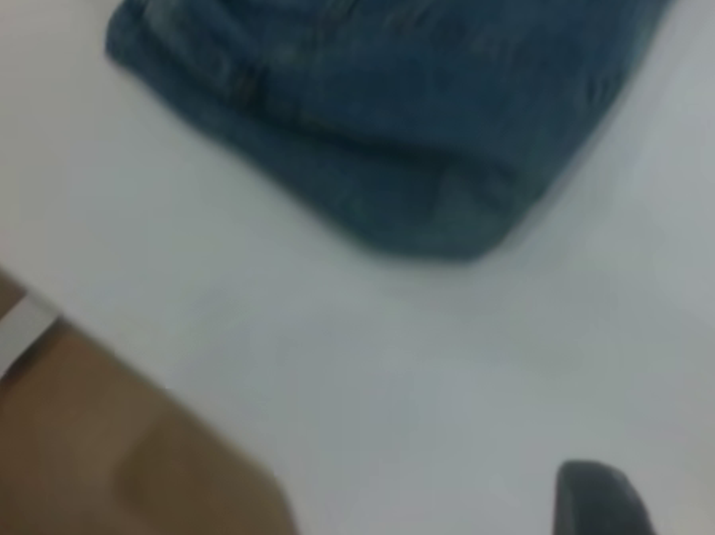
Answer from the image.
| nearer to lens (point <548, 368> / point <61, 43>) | point <548, 368> |
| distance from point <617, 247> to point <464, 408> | 4 inches |
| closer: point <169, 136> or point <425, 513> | point <425, 513> |
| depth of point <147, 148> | 20 inches |
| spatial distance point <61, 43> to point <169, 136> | 4 inches |
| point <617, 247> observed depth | 18 inches |
